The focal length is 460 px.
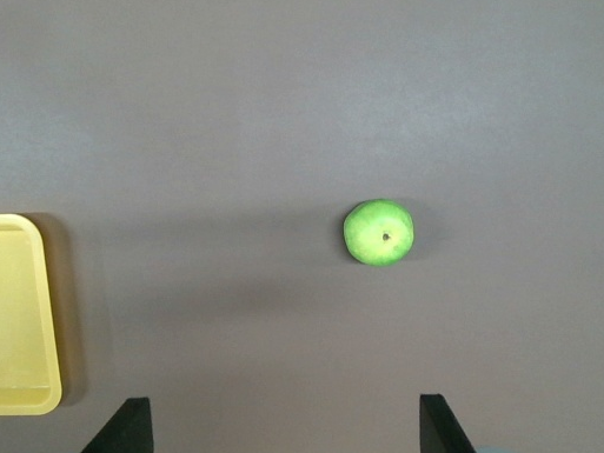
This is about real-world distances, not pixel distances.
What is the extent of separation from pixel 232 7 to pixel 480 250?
40.9 cm

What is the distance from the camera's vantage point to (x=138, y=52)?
0.544 meters

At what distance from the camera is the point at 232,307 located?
22.93 inches

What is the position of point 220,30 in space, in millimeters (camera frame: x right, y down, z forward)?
(-93, -227, 533)

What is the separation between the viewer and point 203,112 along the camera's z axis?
0.549m

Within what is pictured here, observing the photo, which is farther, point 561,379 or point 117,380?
point 117,380

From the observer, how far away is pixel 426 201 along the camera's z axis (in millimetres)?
544

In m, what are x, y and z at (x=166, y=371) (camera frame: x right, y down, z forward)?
(-0.179, 0.192, 0.602)

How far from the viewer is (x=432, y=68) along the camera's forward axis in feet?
1.711

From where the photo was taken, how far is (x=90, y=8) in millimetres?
541

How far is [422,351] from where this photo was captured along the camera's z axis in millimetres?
572

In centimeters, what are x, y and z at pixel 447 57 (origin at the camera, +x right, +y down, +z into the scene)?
(16.7, -19.4, 51.8)

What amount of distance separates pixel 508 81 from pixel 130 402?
1.715 feet

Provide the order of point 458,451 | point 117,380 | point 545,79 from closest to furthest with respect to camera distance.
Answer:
point 458,451 → point 545,79 → point 117,380

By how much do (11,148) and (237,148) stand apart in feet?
0.929

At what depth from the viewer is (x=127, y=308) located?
0.593m

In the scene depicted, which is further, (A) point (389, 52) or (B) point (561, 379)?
(B) point (561, 379)

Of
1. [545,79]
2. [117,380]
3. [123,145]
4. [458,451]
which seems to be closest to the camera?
[458,451]

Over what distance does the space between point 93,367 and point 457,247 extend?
0.499 meters

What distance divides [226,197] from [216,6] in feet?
0.720

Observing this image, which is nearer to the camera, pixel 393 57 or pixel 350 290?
pixel 393 57

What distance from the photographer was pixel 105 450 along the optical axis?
0.116 m

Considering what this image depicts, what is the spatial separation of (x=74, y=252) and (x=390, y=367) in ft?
1.412
